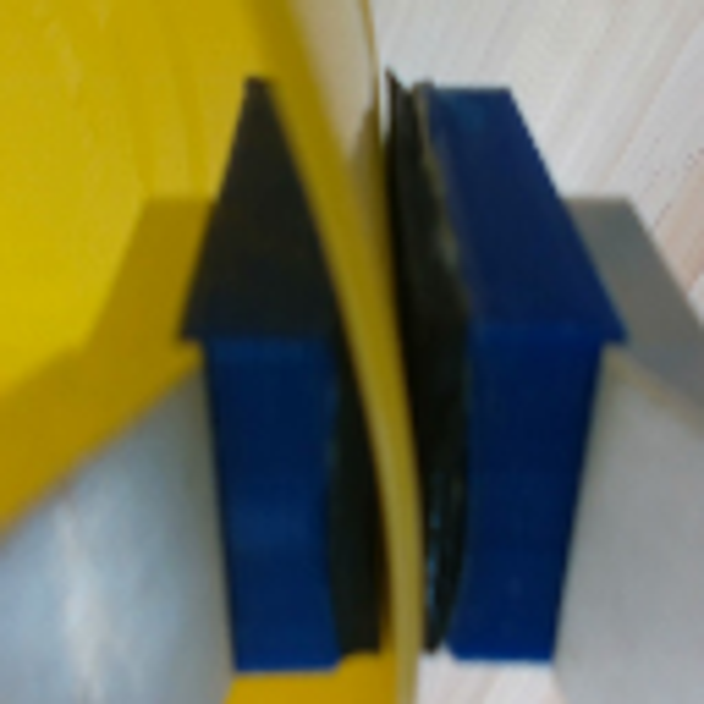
Looking at this photo, what's the depth of the point at 404,24 (cm)? Roughly is fine.
32
